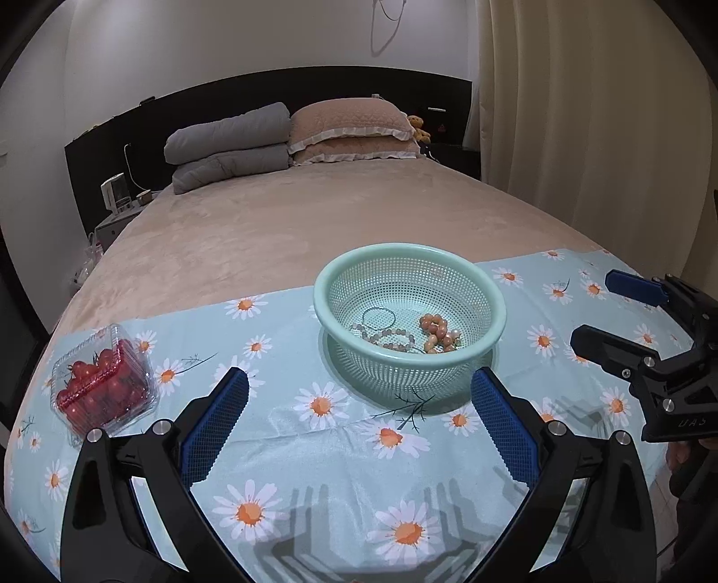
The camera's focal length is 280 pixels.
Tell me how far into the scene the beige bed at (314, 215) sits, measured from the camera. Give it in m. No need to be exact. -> 0.66
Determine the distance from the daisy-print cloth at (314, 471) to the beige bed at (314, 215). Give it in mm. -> 580
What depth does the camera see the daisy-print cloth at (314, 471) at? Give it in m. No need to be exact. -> 0.21
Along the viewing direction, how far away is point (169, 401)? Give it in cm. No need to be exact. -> 25
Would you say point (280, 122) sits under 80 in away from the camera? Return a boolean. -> true
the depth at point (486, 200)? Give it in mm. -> 770
